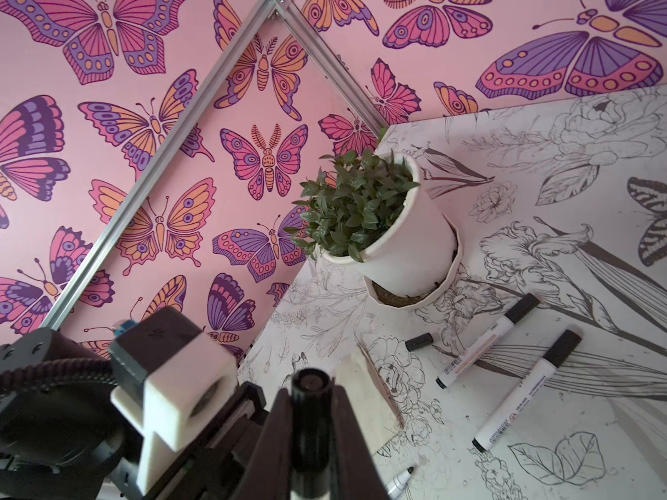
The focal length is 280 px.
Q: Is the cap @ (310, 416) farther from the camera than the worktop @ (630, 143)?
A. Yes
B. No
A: B
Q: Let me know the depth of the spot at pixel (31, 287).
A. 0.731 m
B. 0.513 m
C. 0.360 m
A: B
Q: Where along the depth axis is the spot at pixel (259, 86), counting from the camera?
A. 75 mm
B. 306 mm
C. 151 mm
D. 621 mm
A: D
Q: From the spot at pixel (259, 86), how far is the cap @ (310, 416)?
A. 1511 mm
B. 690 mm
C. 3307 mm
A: B
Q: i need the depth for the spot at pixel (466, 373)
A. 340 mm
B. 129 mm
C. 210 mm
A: A
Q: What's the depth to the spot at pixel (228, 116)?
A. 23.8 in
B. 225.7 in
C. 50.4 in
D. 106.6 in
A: A
